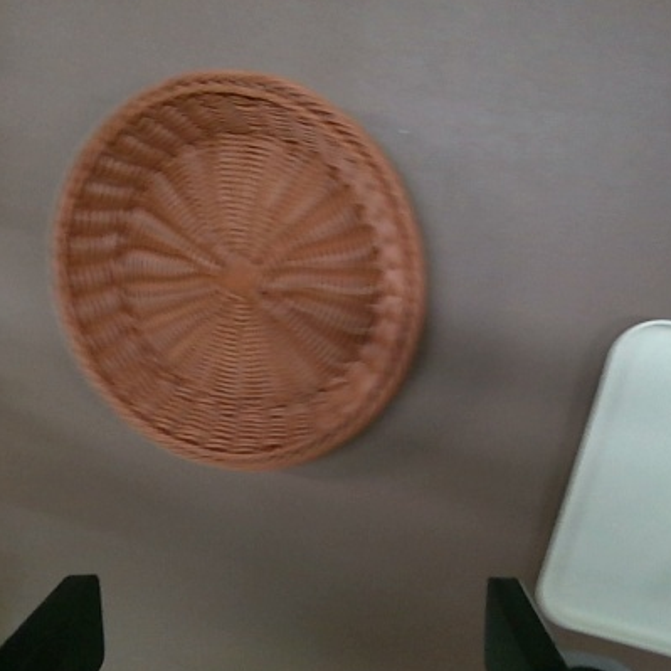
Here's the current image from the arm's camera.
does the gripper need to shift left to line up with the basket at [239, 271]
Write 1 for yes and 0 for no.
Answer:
1
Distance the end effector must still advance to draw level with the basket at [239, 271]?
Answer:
~0.372 m
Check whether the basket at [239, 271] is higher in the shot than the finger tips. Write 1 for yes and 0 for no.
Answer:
1
